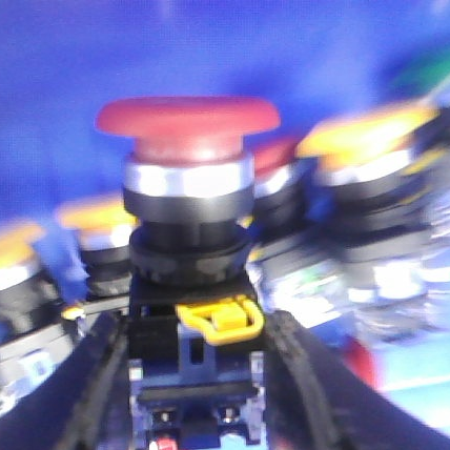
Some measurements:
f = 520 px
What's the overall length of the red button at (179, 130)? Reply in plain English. It's 34 mm long.
